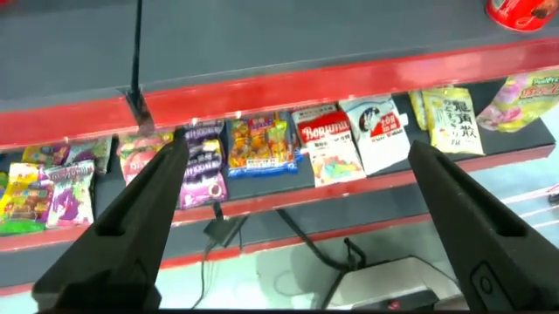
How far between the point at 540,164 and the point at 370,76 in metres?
1.34

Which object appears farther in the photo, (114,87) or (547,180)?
(547,180)

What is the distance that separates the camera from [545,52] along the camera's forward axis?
31.4cm

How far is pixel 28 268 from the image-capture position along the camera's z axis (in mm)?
890

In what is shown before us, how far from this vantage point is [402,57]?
0.30 meters

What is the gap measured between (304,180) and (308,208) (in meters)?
0.40

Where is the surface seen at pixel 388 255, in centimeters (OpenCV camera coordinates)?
(41.4, 34.5, 107.6)

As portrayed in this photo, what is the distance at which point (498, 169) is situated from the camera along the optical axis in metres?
1.18

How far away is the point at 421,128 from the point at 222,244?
707 mm

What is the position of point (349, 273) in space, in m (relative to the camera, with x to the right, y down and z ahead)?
(0.257, 0.394, 1.034)

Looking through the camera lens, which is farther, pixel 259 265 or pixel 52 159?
pixel 259 265

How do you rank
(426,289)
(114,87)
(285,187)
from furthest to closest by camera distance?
(426,289) > (285,187) > (114,87)

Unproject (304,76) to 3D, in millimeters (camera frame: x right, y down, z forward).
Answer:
(26, -92, 295)

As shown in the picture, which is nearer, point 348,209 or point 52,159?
point 52,159

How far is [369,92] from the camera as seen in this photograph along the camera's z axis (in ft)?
1.04

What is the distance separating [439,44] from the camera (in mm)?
299

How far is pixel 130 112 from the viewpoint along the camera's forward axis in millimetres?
294

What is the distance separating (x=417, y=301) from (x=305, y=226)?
0.47 m

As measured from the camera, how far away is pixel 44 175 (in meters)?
0.68

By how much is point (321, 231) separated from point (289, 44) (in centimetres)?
81.5

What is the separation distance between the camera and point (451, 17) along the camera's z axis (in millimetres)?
318

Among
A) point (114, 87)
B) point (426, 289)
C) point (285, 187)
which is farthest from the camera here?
point (426, 289)

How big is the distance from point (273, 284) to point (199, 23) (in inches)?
36.85
